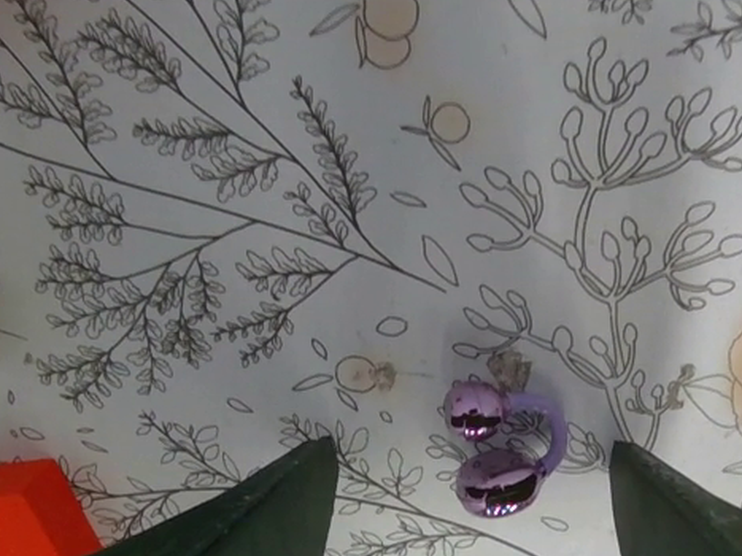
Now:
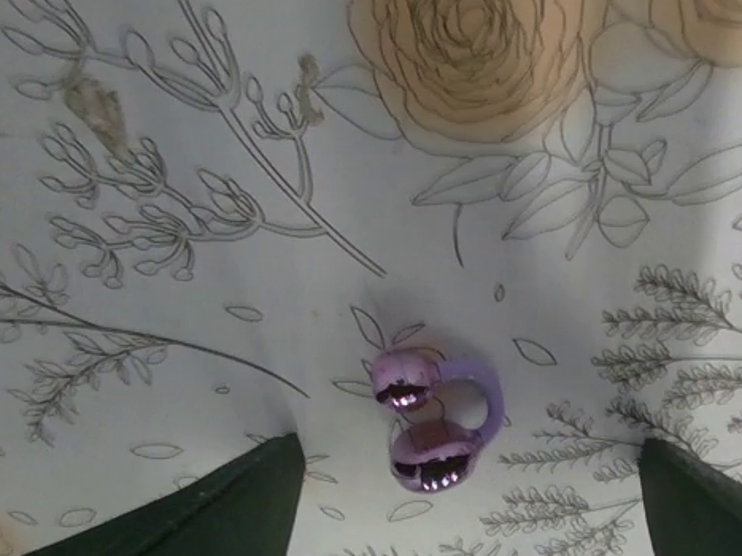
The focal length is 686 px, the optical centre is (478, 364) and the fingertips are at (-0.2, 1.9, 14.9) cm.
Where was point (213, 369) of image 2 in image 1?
out of view
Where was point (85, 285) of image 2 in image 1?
[433, 484]
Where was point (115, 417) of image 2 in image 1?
out of view
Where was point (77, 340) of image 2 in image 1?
[404, 522]
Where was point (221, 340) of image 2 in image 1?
[526, 540]
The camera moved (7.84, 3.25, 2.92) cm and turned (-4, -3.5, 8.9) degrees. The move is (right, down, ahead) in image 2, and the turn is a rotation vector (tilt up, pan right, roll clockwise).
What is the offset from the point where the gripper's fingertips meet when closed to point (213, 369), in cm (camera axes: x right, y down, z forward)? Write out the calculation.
Same point in image 1: out of view, so can't triangulate
Estimated depth ~ 14.0 cm
Right of the camera = (x - centre x) * depth / focal length = (213 - 478) * 14.0 / 686 = -5.4 cm
Down from the camera = (y - centre y) * depth / focal length = (369 - 364) * 14.0 / 686 = 0.1 cm
Offset = (right, down, depth) - fingertips = (-5.4, 0.1, 14.0) - (-0.2, 1.9, 14.9) = (-5.2, -1.8, -0.9) cm
Would closing now pinch that exact spot? no
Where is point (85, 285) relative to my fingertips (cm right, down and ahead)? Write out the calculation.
Same point in image 1: (433, 484)
Lens distortion: small
With the camera's turn undone = (433, 484) rotated by (4, 3.5, -8.9) degrees = (490, 437)
Shift in x = 490 - 85 = 405 px
Pixels from centre = 490 - 478 = 12 px
Depth = (focal length * move right - pixels from centre * move ahead) / shift = (686 * 7.84 - 12 * 2.92) / 405 = (5378.24 - 35.04) / 405 = 5343.2 / 405 = 13.2 cm
Right of the camera = (x - centre x) * depth / focal length = (85 - 478) * 13.2 / 686 = -7.6 cm
Down from the camera = (y - centre y) * depth / focal length = (285 - 364) * 13.2 / 686 = -1.5 cm
Offset = (right, down, depth) - fingertips = (-7.6, -1.5, 13.2) - (-0.2, 1.9, 14.9) = (-7.4, -3.4, -1.7) cm
Would closing now pinch that exact spot? no
